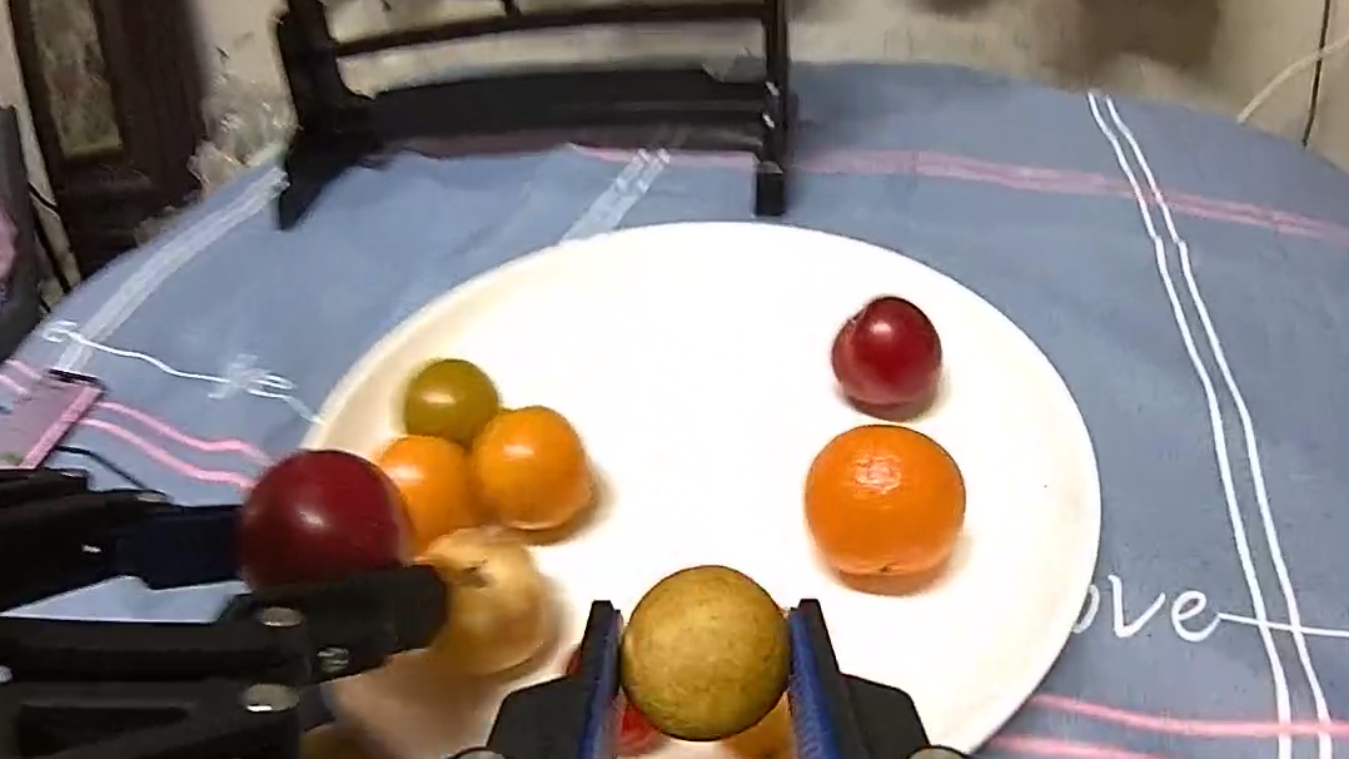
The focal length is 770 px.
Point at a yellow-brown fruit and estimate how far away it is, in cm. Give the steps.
Pixel: (706, 668)
Edges: (704, 567), (704, 740)
Size in the image = 740 - 567 = 173 px
True size ≈ 2.5 cm
Distance = focal length × true size / size in the image = 770 × 2.5 / 173 = 11.1 cm
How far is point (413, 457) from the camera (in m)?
0.221
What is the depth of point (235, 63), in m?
1.239
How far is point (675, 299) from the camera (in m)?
0.316
